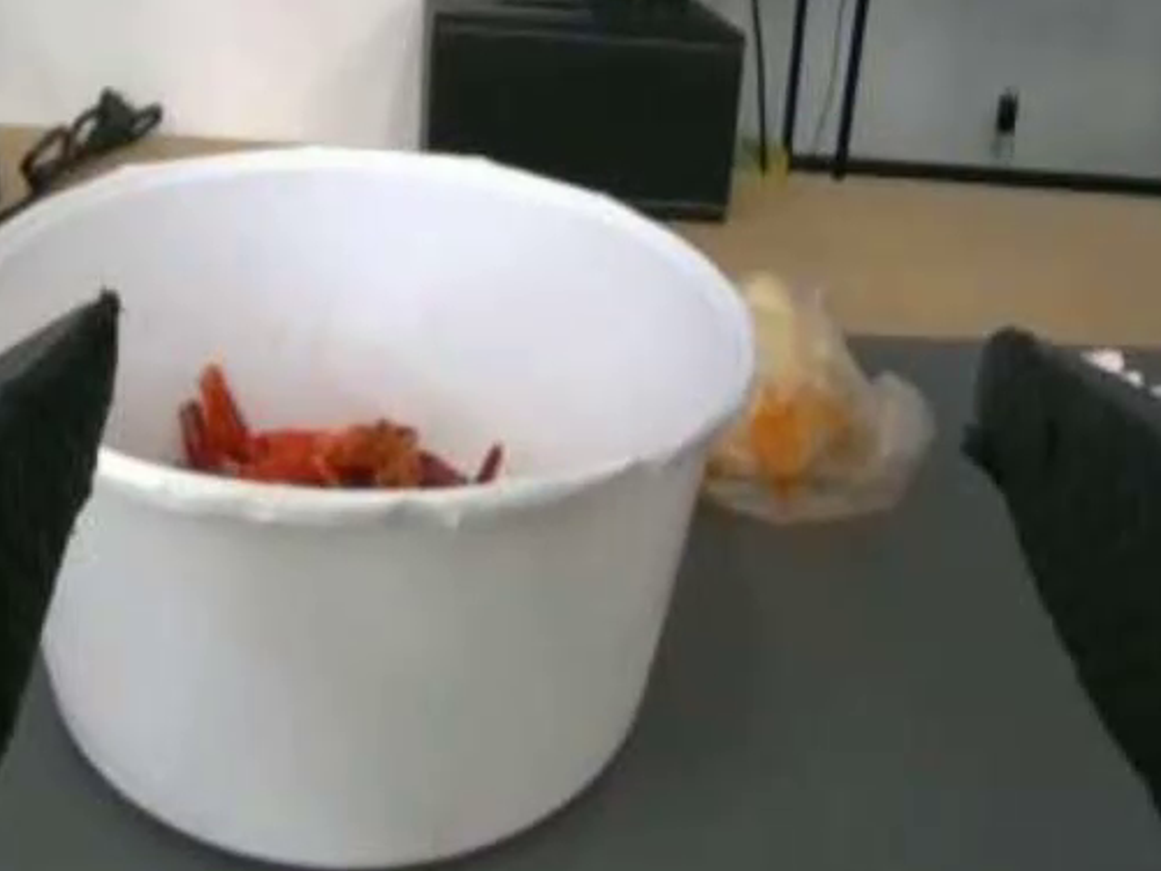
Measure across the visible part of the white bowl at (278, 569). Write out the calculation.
Actual size ≈ 21.6 cm
Edge pixels: (197, 834), (406, 157)
Apparent size = √((406 − 197)² + (834 − 157)²) = 709 px
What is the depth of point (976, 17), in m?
2.941
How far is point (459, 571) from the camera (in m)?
0.247
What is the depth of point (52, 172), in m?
0.713
